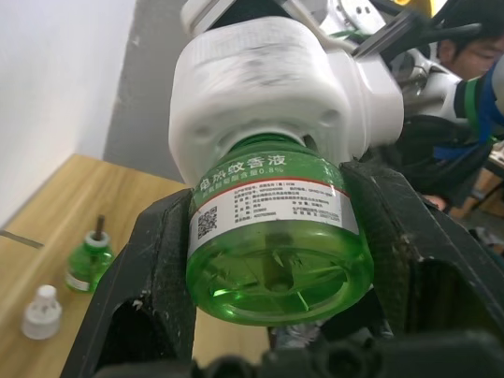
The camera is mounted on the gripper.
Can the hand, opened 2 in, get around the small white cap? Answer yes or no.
Yes

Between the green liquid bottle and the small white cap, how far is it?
10.7 in

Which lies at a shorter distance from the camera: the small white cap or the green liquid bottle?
The green liquid bottle

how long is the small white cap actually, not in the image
1.7 in

